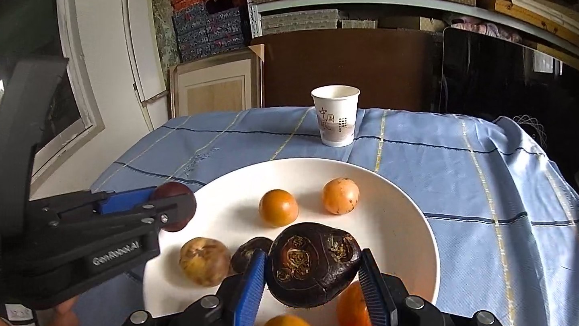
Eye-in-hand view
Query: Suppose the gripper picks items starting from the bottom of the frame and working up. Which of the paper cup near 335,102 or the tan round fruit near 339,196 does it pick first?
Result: the tan round fruit
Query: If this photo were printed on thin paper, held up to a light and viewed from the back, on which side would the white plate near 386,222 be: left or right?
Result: left
